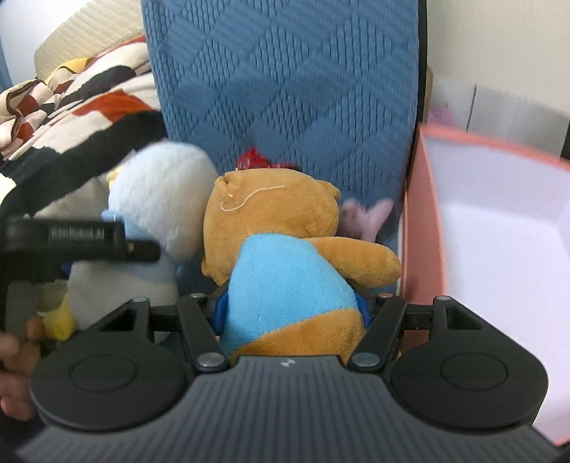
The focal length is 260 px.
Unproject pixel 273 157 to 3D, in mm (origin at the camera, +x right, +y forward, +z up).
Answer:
(-19, 343, 81)

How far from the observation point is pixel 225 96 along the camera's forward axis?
303mm

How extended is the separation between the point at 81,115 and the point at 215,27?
31.4cm

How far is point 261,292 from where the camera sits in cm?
10.0

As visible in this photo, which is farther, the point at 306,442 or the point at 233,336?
the point at 233,336

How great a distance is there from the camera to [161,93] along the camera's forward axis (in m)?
0.319

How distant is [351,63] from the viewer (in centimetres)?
23.0

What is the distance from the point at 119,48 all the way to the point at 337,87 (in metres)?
0.799

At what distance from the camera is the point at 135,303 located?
80mm

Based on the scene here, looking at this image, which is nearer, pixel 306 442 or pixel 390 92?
pixel 306 442

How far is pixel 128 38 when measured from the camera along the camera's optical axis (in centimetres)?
79.7

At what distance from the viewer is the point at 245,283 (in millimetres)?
105

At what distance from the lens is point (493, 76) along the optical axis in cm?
21.6

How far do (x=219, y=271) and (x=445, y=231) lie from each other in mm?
297

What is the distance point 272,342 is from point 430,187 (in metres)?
0.184

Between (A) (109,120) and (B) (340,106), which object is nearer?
(B) (340,106)

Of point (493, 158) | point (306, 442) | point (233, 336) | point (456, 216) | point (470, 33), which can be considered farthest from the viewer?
point (456, 216)

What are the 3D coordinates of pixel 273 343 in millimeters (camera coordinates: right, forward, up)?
(-5, 87, -44)

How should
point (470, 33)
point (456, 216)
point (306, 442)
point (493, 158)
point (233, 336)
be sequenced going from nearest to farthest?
point (306, 442) < point (233, 336) < point (470, 33) < point (493, 158) < point (456, 216)

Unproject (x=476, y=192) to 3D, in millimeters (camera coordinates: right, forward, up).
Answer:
(258, 294, 35)

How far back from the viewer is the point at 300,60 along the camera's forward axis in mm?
246

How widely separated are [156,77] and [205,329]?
0.368m

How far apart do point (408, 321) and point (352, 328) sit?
2.1cm
